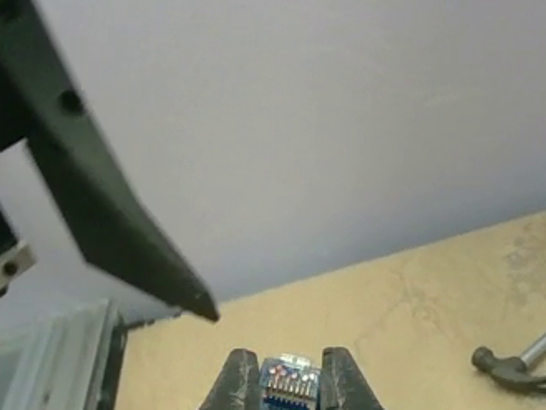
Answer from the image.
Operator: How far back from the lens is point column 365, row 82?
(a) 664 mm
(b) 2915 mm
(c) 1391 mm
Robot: (a)
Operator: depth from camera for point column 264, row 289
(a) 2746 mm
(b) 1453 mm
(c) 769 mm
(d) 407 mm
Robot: (c)
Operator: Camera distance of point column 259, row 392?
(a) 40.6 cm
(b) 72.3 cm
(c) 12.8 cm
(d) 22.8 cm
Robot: (c)
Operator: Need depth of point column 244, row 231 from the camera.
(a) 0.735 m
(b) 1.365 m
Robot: (a)
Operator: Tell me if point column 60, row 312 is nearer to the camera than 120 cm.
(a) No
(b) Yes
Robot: (b)
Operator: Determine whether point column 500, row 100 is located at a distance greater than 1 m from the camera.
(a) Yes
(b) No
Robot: (b)
